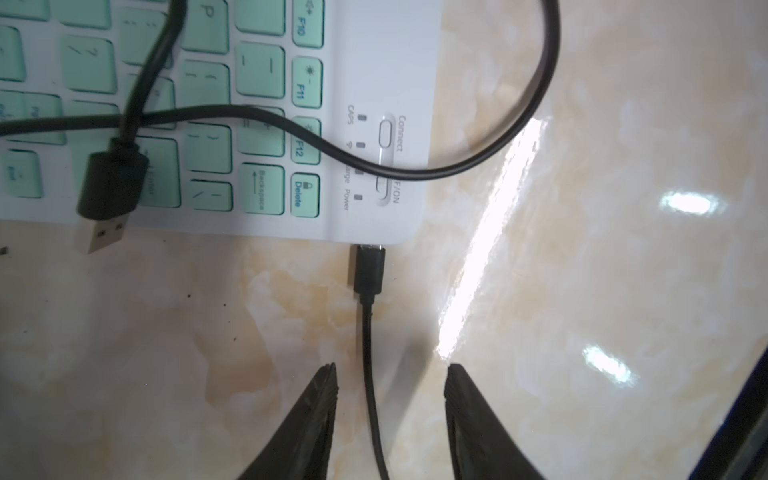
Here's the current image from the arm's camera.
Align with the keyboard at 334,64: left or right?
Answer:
Left.
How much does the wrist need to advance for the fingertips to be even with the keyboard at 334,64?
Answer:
About 0.038 m.
